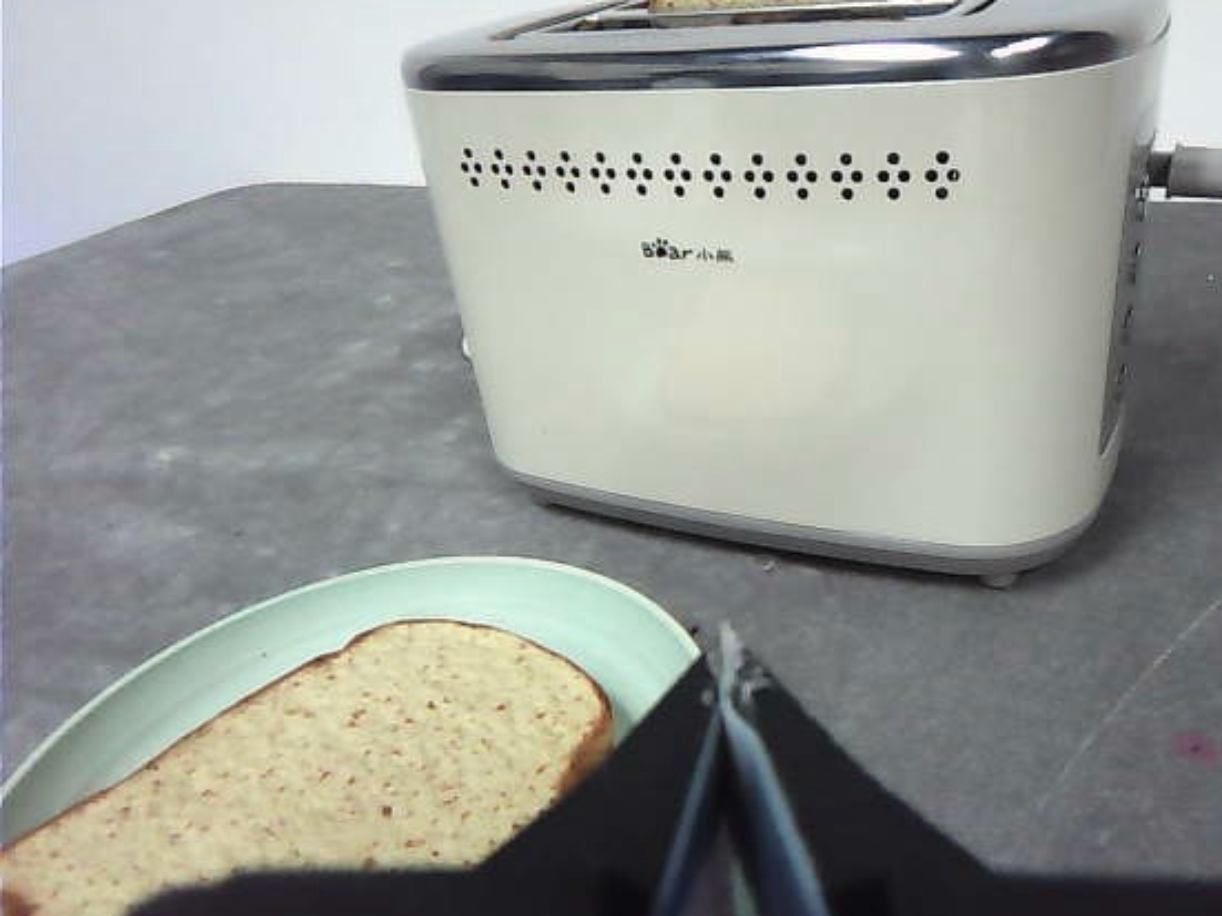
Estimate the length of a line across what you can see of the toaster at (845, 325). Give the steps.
True size ≈ 18.0 cm
Edge pixels: (819, 3), (864, 558)
Size in the image = √((864 - 819)² + (558 - 3)²) = 557 px
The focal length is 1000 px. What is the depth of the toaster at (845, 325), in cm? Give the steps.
Depth = focal length · true size / size in the image = 1000 · 18.0 / 557 = 32.3 cm
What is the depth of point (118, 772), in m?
0.296
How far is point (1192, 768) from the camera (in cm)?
27.3
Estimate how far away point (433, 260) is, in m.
0.731
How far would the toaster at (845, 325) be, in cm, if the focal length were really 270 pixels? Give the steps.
Depth = focal length · true size / size in the image = 270 · 18.0 / 557 = 8.7 cm
